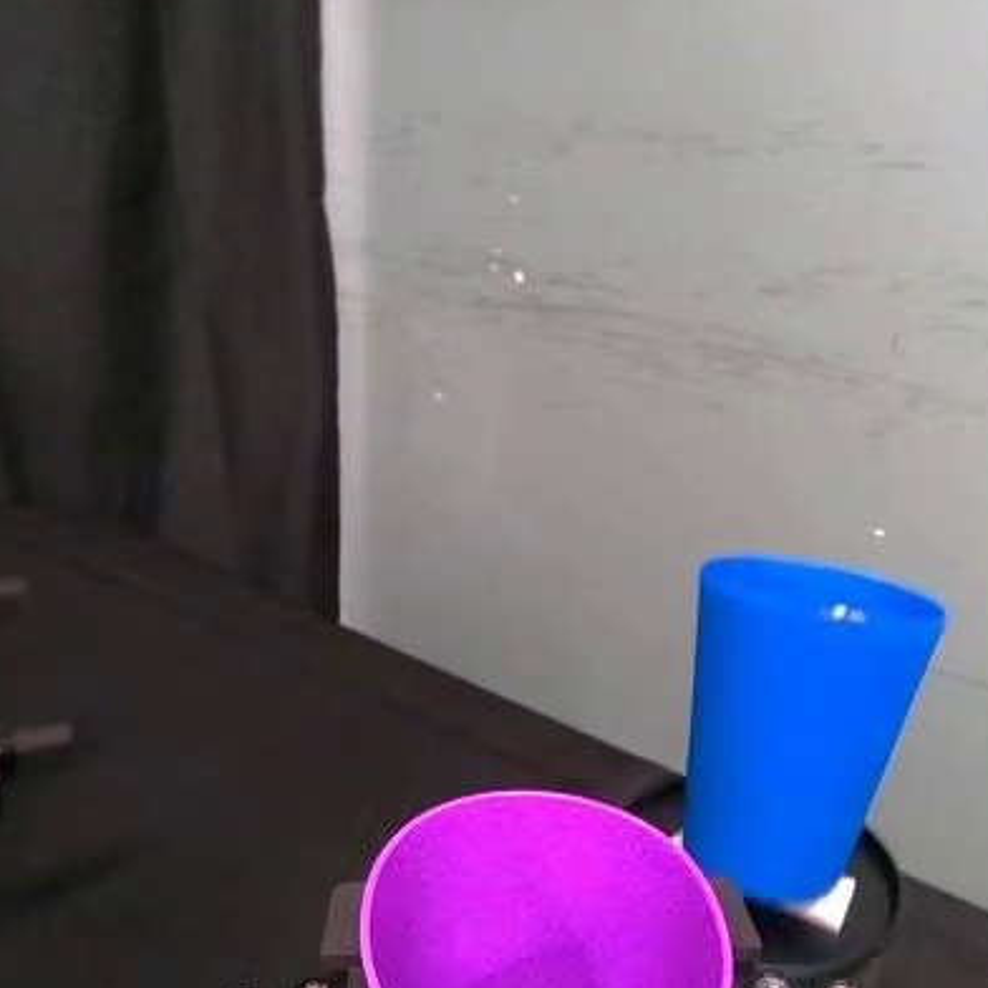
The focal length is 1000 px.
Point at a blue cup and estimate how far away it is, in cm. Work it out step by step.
Position in the image: (802, 724)
Endpoints: (693, 688), (888, 766)
Apparent span = √((888 - 693)² + (766 - 688)²) = 210 px
Actual span ≈ 5.2 cm
Depth = focal length · actual span / apparent span = 1000 · 5.2 / 210 = 24.8 cm
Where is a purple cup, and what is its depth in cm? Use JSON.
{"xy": [540, 976], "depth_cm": 17.4}
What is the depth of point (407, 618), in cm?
102.4
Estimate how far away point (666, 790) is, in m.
0.317
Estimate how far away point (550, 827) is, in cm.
16.8
